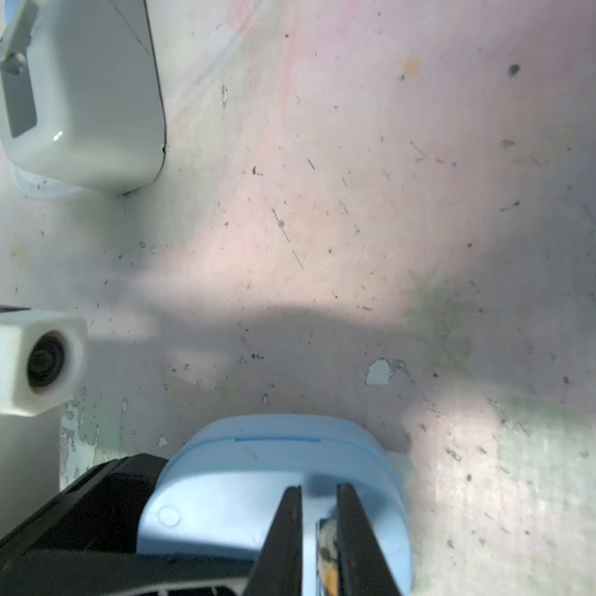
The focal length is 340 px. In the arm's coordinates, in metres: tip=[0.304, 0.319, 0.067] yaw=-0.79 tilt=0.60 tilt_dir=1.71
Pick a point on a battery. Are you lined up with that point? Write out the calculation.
Battery: at (327, 560)
Where the gripper would land if lowered straight down: (317, 494)
Gap right in the picture ~ 0.006 m
Gap up in the picture ~ -0.011 m
Picture right, in the arm's axes = (cos(yaw), sin(yaw)) = (cos(-0.79), sin(-0.79)) = (0.704, -0.710)
Picture up, in the arm's axes = (-sin(yaw), cos(yaw)) = (0.710, 0.704)
Move = gap right * picture right + gap up * picture up = 0.006 * (0.704, -0.710) + (-0.011) * (0.710, 0.704) = (-0.004, -0.012) m
Target = tip + move = (0.304, 0.319) + (-0.004, -0.012) = (0.300, 0.307) m
Distance to move = sqrt((-0.004)**2 + (-0.012)**2) = 0.013 m
Lined up (within 0.02 m)? 0.013 < 0.02, so yes
